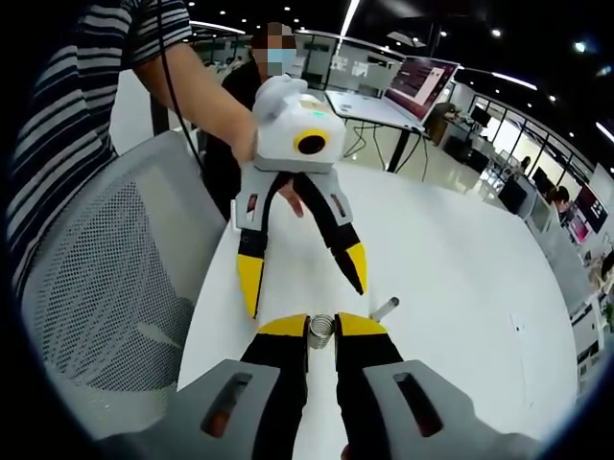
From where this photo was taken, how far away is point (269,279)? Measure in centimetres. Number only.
25.4
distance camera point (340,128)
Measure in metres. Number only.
0.147
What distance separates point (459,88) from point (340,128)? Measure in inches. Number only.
241.4
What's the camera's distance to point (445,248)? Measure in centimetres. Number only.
35.9
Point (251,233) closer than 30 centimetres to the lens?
yes
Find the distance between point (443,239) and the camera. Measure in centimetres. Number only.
38.0
